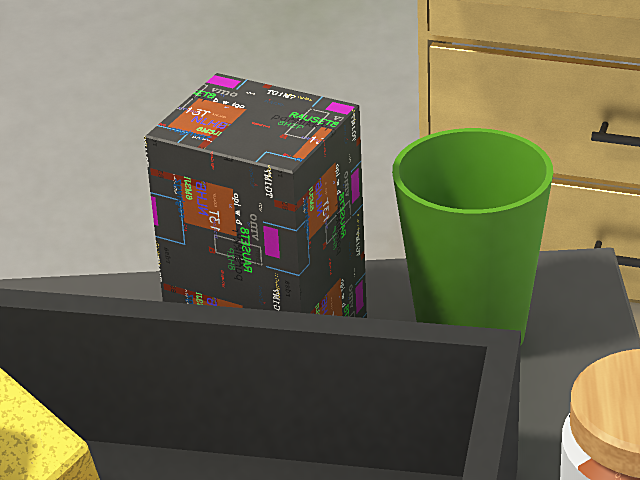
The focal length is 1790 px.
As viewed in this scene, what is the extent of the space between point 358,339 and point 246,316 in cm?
5.0

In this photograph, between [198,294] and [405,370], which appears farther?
[198,294]

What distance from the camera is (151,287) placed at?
0.91 metres

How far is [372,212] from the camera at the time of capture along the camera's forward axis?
2441 millimetres

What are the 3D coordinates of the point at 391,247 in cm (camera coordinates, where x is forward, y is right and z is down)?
(236.9, 9.4, 1.0)

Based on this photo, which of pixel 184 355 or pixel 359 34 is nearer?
pixel 184 355

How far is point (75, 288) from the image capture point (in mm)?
908

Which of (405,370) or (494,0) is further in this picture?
(494,0)

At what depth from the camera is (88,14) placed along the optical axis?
2.97 metres

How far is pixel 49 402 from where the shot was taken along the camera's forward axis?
79.6 centimetres

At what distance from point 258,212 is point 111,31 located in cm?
219.8

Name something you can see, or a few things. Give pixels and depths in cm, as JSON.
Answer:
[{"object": "box", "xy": [259, 200], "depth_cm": 75.9}]

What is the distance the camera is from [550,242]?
7.287ft

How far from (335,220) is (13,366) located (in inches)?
6.12

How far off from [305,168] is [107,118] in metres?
1.96

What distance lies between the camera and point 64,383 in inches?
31.04

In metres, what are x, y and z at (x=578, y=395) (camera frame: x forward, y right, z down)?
(0.640, 0.092, 0.055)

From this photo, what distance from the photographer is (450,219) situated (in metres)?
0.79
